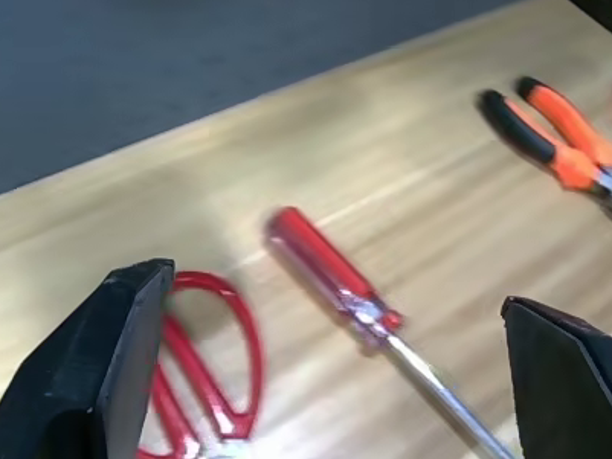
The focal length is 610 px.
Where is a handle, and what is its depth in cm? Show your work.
Location: (531, 141)
Edge pixels: (479, 102), (594, 183)
Size in the image = √((594 - 479)² + (183 - 102)²) = 141 px
Real size ≈ 8.9 cm
Distance = focal length · real size / size in the image = 610 · 8.9 / 141 = 38.5 cm
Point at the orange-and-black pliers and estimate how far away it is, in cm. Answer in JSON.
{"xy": [586, 160], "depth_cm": 35.9}
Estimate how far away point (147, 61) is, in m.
0.293
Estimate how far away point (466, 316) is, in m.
0.303
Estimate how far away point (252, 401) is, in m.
0.268
